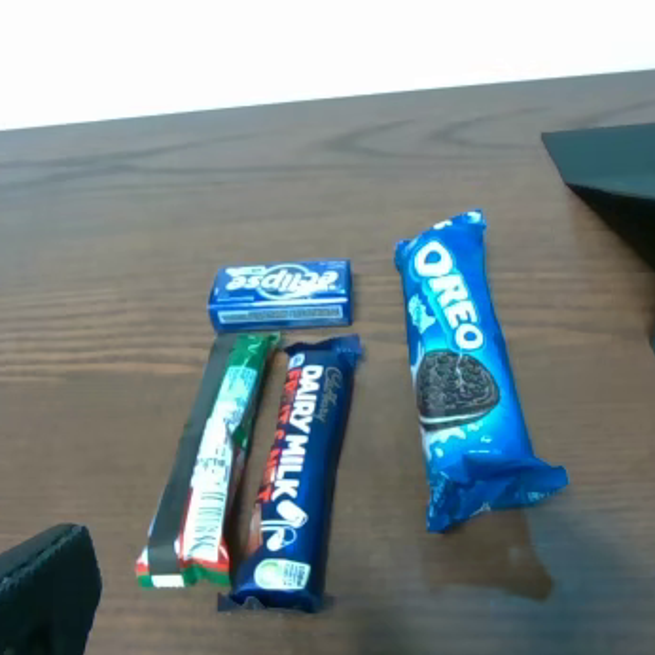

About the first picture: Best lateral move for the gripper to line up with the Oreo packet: right.
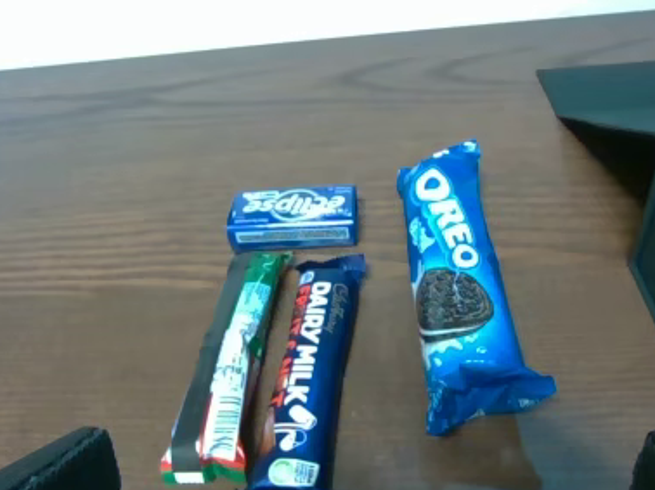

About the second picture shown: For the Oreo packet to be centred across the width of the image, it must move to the left.
